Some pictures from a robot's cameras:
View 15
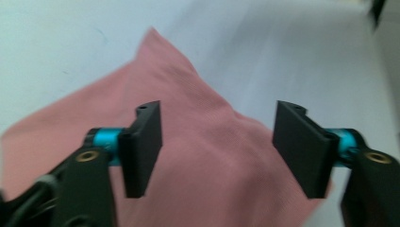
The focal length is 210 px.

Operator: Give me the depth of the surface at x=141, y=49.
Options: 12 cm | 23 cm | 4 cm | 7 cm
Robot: 23 cm
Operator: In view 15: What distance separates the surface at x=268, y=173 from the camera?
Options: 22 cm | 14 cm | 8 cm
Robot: 14 cm
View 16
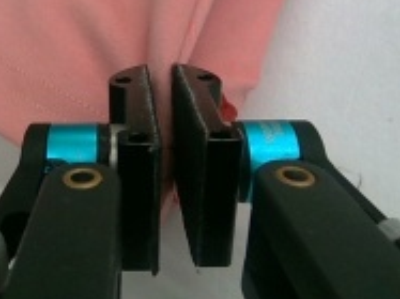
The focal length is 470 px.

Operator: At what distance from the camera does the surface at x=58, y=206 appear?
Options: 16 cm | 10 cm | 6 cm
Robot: 6 cm
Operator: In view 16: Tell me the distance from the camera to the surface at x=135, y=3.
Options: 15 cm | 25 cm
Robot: 15 cm
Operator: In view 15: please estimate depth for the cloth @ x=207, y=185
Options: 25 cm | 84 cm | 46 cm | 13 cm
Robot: 13 cm
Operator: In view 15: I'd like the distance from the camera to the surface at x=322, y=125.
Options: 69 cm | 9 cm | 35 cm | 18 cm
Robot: 18 cm
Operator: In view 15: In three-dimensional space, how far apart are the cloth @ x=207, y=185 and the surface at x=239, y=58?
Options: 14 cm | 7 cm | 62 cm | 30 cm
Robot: 14 cm
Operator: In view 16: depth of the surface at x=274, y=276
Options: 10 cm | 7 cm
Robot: 7 cm
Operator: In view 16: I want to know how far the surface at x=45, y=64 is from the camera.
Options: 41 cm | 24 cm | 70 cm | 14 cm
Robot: 14 cm
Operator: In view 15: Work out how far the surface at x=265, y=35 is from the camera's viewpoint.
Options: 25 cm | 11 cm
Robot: 25 cm
